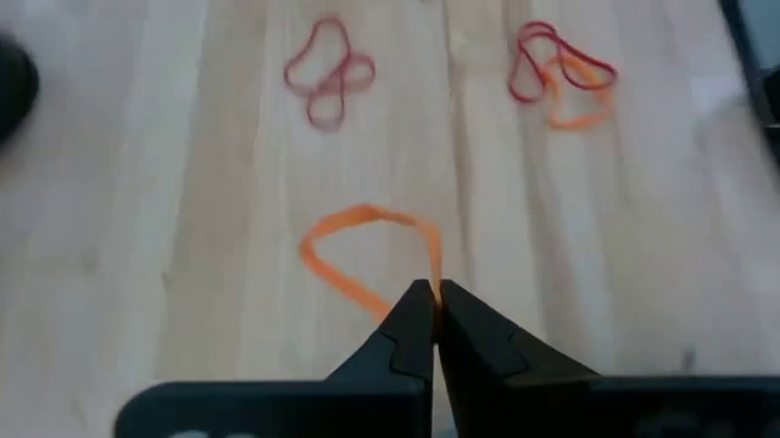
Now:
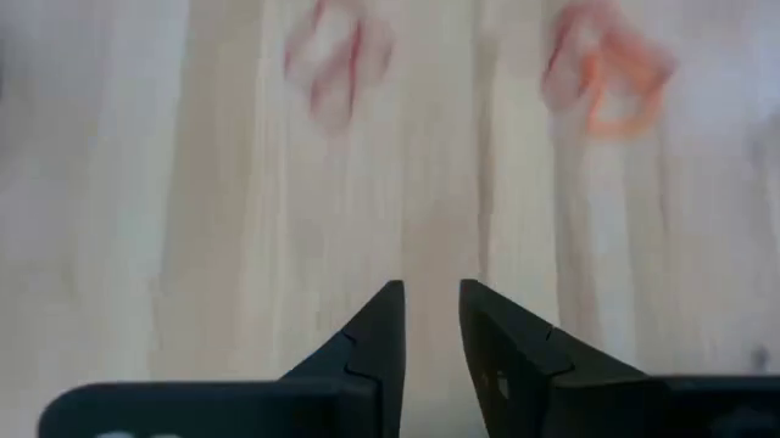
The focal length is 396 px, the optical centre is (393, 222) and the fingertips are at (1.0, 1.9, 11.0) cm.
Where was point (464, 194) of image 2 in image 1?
[444, 186]
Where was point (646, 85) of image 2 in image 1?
[598, 90]
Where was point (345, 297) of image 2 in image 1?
[341, 288]
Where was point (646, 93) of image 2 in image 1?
[598, 96]
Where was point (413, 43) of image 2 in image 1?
[394, 61]
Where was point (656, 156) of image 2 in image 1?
[613, 148]
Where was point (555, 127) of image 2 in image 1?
[521, 126]
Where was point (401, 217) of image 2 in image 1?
[390, 209]
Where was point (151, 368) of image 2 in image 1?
[159, 365]
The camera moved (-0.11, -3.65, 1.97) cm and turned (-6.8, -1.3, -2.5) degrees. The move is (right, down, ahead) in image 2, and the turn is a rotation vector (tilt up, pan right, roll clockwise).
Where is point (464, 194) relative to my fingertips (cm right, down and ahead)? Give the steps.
Same point in image 1: (444, 186)
Lens distortion: small
Without the rotation = (444, 186) rotated by (6.8, 1.3, 2.5) degrees = (457, 140)
Parallax in y = 140 - 194 = -54 px
Pixels from centre = 140 - 222 = -82 px
Depth = (focal length × move down - pixels from centre × move ahead) / parallax = (396 × (-3.65) - (-82) × 1.97) / (-54) = (-1445.4 - (-161.54)) / (-54) = -1283.86 / (-54) = 23.8 cm
Right of the camera = (x - centre x) × depth / focal length = (464 - 393) × 23.8 / 396 = 4.3 cm
Down from the camera = (y - centre y) × depth / focal length = (194 - 222) × 23.8 / 396 = -1.7 cm
From the fingertips = (right, down, depth) - fingertips = (4.3, -1.7, 23.8) - (1.0, 1.9, 11.0) = (3.3, -3.6, 12.8) cm
Between the fingers? no
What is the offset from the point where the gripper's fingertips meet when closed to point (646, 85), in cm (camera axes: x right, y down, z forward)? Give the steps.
Same point in image 1: (598, 90)
Lens distortion: small
Without the rotation = (598, 90) rotated by (6.8, 1.3, 2.5) degrees = (627, 43)
Parallax in y = 43 - 85 = -42 px
Pixels from centre = 43 - 222 = -179 px
Depth = (focal length × move down - pixels from centre × move ahead) / parallax = (396 × (-3.65) - (-179) × 1.97) / (-42) = (-1445.4 - (-352.63)) / (-42) = -1092.77 / (-42) = 26.0 cm
Right of the camera ≈ 16.9 cm
Down from the camera ≈ -9.1 cm
From the fingertips = (right, down, depth) - fingertips = (16.9, -9.1, 26.0) - (1.0, 1.9, 11.0) = (15.9, -11.0, 15.0) cm
Between the fingers? no
